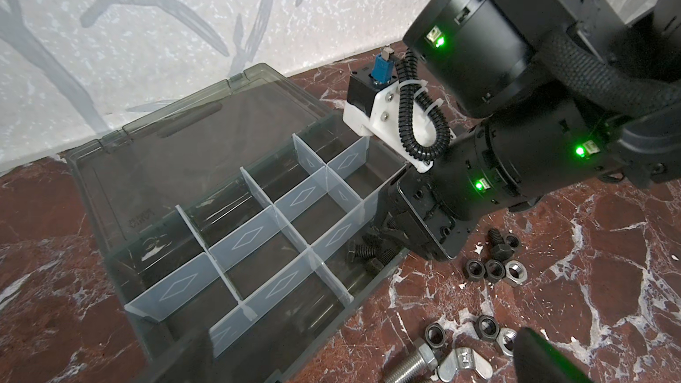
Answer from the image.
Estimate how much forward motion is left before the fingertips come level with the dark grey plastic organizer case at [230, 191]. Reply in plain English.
Along the tool axis, the dark grey plastic organizer case at [230, 191] sits beyond the tool tip by 25 centimeters.
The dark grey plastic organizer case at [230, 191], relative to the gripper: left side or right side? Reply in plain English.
Compared with the jaws, the dark grey plastic organizer case at [230, 191] is off to the left.
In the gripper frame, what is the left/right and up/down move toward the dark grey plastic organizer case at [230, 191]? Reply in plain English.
In the tool frame, pointing the fingers straight at the dark grey plastic organizer case at [230, 191] calls for a shift of 16 centimeters to the left and 8 centimeters down.
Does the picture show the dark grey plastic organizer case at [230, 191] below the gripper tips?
No.
